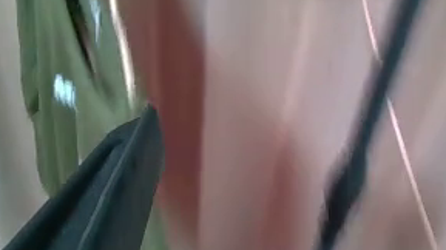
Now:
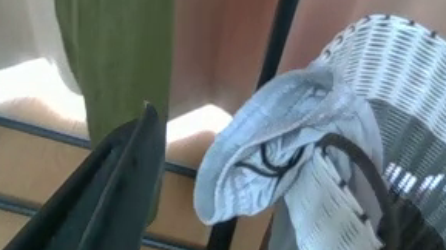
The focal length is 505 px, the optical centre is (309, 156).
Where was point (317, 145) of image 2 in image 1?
out of view
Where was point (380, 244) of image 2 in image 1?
out of view
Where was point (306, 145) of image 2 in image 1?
out of view
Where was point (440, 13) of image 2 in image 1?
out of view
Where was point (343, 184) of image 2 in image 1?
out of view
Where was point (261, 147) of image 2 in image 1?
out of view
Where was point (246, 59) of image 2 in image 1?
out of view
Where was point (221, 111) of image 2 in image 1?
out of view
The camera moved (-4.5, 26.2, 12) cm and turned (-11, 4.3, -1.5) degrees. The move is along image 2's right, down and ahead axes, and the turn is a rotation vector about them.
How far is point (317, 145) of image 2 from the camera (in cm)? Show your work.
Match in image 1: out of view, so can't triangulate
Depth by eye ≈ 48.0 cm
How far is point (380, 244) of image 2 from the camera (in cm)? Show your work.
Match in image 1: out of view, so can't triangulate
Depth by eye ≈ 45.7 cm
